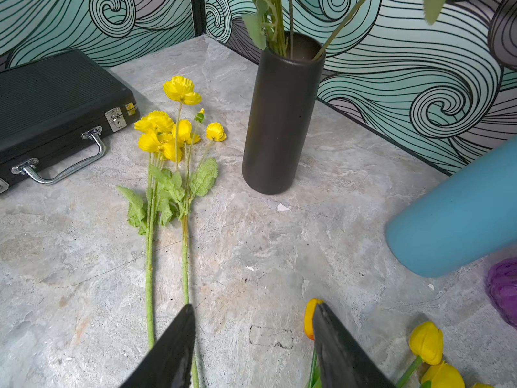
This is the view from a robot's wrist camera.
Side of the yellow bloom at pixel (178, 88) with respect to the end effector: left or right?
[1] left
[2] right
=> [1] left
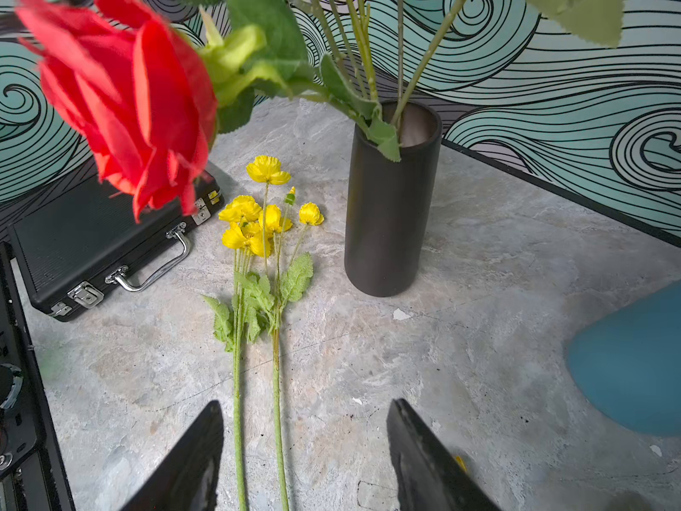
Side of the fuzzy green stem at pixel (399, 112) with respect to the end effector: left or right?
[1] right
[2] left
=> [1] right
